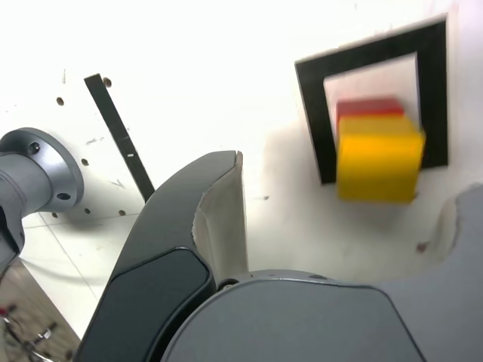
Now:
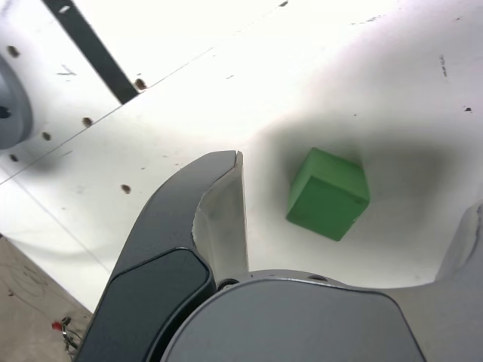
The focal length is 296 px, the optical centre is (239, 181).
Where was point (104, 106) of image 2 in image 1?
[136, 208]
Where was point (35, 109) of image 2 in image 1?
[85, 194]
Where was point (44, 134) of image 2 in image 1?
[86, 209]
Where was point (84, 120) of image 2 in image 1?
[120, 211]
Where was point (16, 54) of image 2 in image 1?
[86, 164]
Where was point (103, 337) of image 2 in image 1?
on the gripper
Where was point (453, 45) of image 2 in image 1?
[352, 245]
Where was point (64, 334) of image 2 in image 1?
[6, 322]
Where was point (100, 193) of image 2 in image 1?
[114, 254]
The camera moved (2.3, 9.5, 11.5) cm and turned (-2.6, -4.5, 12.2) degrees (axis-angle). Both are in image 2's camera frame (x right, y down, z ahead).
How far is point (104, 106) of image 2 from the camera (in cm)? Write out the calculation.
Match in image 1: (136, 208)
Lens distortion: small
Corrected for the turn = (136, 208) rotated by (2.6, 4.5, -12.2) degrees = (168, 212)
Disparity in y = 212 - 106 = 106 px
Pixels from centre = 212 - 181 = 31 px
Depth = (focal length * move down - pixels from centre * move ahead) / disparity = (296 * 9.5 - 31 * 11.5) / 106 = (2812 - 356.5) / 106 = 2455.5 / 106 = 23.2 cm
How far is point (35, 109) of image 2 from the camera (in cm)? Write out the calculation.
Match in image 1: (85, 194)
Lens distortion: small
Corrected for the turn = (85, 194) rotated by (2.6, 4.5, -12.2) degrees = (118, 209)
Disparity in y = 209 - 109 = 100 px
Pixels from centre = 209 - 181 = 28 px
Depth = (focal length * move down - pixels from centre * move ahead) / disparity = (296 * 9.5 - 28 * 11.5) / 100 = (2812 - 322) / 100 = 2490 / 100 = 24.9 cm
